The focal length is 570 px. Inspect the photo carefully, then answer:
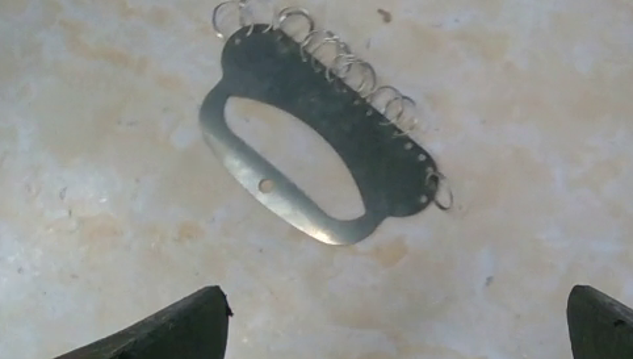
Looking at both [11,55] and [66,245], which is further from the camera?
[11,55]

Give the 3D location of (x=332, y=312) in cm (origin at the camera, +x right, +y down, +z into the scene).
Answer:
(0.9, 7.3, 31.0)

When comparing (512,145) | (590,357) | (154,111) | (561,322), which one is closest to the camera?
(590,357)

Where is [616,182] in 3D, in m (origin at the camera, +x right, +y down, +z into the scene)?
(0.177, 0.001, 0.313)

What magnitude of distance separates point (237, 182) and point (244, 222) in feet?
0.08

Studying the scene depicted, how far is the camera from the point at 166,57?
14.01 inches

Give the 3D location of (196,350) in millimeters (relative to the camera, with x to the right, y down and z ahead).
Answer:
(-26, 38, 129)

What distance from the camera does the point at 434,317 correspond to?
11.98 inches

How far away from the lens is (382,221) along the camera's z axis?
1.051 ft

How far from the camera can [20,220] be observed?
33.9 cm

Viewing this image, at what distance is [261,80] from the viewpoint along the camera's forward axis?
34.7cm

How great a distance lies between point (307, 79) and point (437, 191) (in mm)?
101

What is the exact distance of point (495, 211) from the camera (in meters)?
0.32

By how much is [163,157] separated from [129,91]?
0.04 m

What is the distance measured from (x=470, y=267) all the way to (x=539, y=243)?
4.2 centimetres

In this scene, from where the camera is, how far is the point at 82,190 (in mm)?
340

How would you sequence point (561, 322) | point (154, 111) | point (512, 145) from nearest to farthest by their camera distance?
1. point (561, 322)
2. point (512, 145)
3. point (154, 111)

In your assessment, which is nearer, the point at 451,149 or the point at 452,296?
the point at 452,296

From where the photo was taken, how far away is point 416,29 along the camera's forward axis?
1.140 ft

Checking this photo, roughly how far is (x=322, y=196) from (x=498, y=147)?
0.11 metres

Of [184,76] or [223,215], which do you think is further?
[184,76]

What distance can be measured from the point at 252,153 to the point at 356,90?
0.232 feet

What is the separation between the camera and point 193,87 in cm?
35.0
